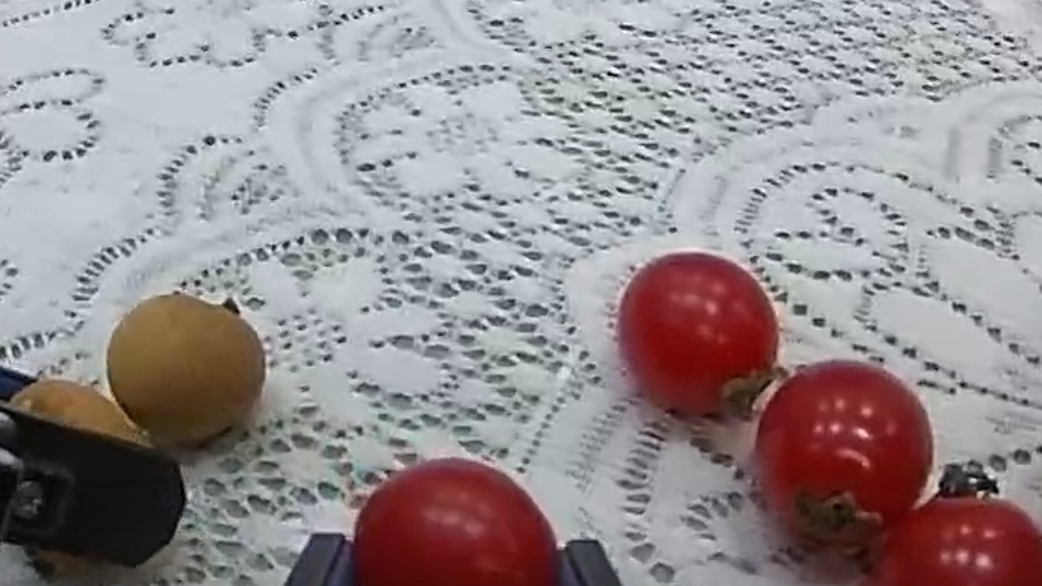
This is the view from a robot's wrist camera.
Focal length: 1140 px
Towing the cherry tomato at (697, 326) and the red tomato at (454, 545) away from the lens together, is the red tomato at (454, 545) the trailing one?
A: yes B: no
A
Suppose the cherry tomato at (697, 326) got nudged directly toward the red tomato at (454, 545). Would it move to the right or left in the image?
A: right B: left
B
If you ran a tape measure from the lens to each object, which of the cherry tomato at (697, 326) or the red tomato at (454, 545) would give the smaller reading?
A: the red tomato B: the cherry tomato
A
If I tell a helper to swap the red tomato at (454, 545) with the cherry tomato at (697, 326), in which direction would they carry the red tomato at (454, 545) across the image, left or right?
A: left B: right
B
